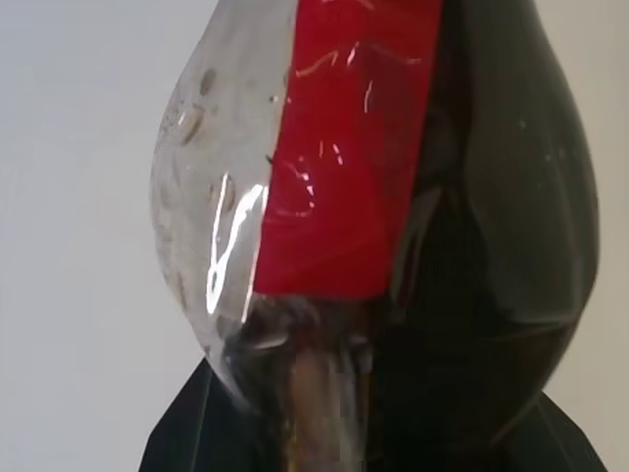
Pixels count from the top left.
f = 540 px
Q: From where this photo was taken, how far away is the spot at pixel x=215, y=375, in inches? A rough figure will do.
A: 3
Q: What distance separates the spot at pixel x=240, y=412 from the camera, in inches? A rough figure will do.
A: 3
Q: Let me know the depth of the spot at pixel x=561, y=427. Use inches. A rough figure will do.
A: 3
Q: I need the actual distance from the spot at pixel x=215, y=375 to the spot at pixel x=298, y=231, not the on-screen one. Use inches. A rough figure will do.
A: 1
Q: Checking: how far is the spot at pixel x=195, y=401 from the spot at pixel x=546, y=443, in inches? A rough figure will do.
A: 2
